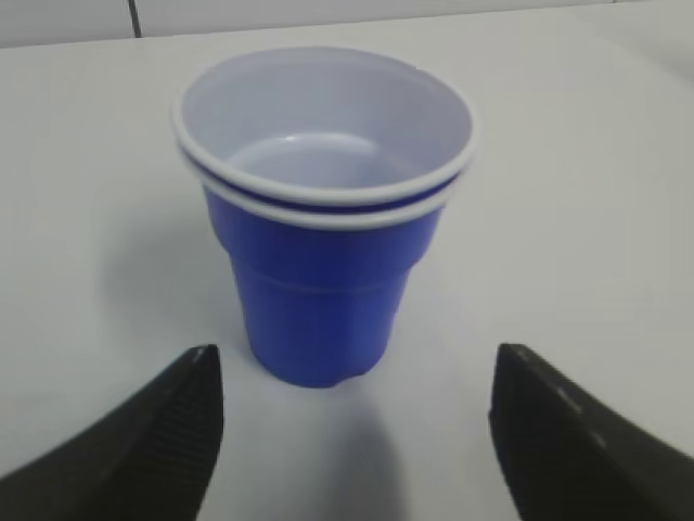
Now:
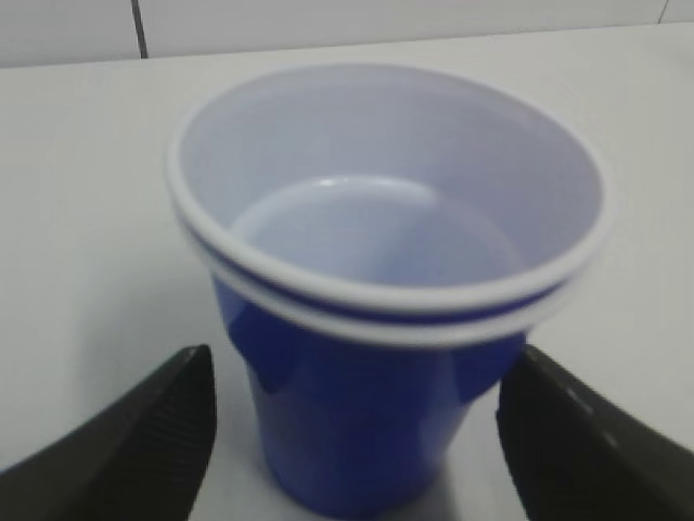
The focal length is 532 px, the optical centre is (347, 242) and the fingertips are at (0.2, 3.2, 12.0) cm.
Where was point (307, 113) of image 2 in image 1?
[280, 82]
